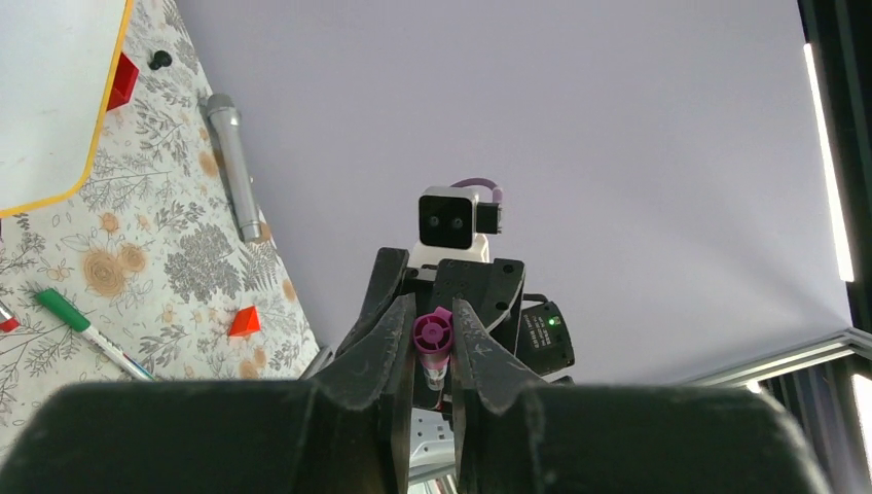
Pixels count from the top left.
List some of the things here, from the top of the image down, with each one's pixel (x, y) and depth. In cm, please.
whiteboard with yellow edge: [59, 58]; 24.8 cm
small black object: [160, 59]; 58.6 cm
red box: [125, 76]; 47.3 cm
gray microphone: [221, 112]; 66.5 cm
green marker: [49, 298]; 32.9 cm
red triangular block: [246, 322]; 56.2 cm

